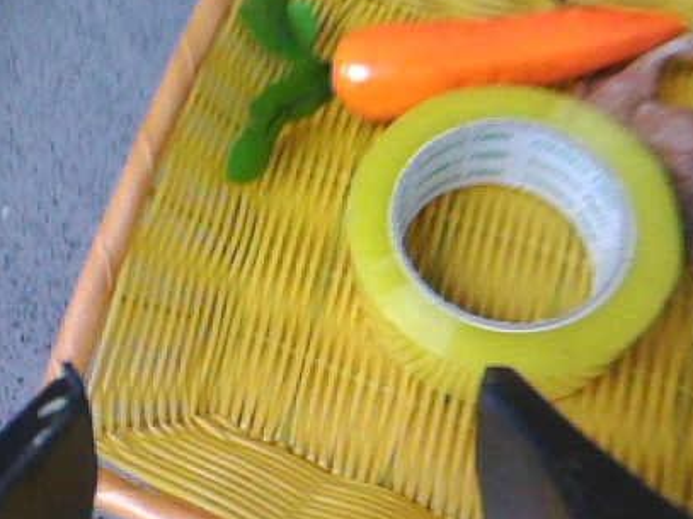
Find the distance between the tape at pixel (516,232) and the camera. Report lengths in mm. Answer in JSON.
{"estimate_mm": 348}

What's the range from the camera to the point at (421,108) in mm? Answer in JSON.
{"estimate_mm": 316}

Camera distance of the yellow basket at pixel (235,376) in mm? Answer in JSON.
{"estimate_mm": 328}

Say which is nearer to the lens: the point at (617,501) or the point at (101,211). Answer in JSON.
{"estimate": "point at (617,501)"}

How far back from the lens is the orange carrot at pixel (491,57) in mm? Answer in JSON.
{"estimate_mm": 338}

